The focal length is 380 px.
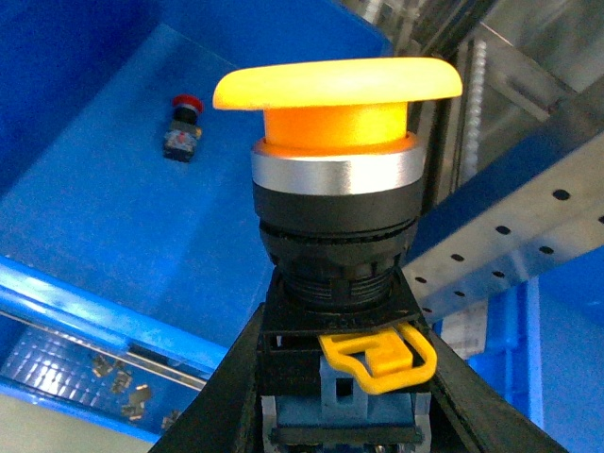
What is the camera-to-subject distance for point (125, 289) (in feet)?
1.229

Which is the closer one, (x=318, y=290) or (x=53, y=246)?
(x=318, y=290)

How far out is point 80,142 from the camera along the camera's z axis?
42.2 centimetres

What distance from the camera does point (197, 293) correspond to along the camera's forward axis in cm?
40.1

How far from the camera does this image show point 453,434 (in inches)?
2.47

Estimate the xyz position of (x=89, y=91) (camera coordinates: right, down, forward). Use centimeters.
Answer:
(-25.7, -16.9, 45.0)

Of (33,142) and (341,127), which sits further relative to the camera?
(33,142)

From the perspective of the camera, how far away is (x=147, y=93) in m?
0.487

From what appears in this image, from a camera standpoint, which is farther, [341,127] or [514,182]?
[514,182]

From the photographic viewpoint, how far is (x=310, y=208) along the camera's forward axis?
6.3cm

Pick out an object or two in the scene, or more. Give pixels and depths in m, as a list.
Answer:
- yellow button (337, 142): 0.062 m
- red button (182, 127): 0.459 m
- perforated metal bracket (528, 226): 0.270 m
- large deep blue box (113, 236): 0.393 m

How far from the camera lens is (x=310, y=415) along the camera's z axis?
68 millimetres

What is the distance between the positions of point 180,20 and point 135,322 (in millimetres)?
479

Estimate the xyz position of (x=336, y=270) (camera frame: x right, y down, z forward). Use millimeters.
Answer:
(6, 7, 66)

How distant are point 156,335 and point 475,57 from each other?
0.981m

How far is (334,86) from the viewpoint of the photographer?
0.055 metres

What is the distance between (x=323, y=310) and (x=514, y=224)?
0.823 ft
